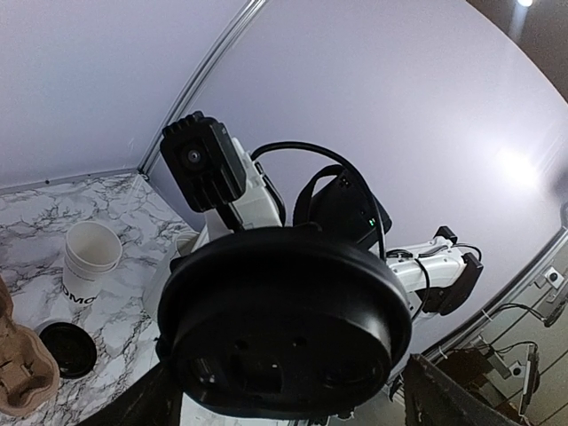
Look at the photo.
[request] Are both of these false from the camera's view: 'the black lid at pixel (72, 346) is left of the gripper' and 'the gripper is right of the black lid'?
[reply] no
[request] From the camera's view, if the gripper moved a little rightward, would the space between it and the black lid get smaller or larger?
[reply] larger
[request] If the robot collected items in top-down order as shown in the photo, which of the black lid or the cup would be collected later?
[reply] the black lid
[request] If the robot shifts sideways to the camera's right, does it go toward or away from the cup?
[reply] away from
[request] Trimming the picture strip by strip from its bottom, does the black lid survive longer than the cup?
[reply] no
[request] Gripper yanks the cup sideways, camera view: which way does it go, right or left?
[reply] right
